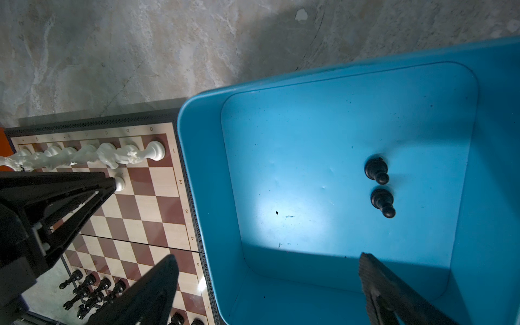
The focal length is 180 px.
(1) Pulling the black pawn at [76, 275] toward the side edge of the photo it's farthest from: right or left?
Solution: right
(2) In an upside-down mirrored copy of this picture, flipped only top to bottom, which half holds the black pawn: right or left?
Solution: left
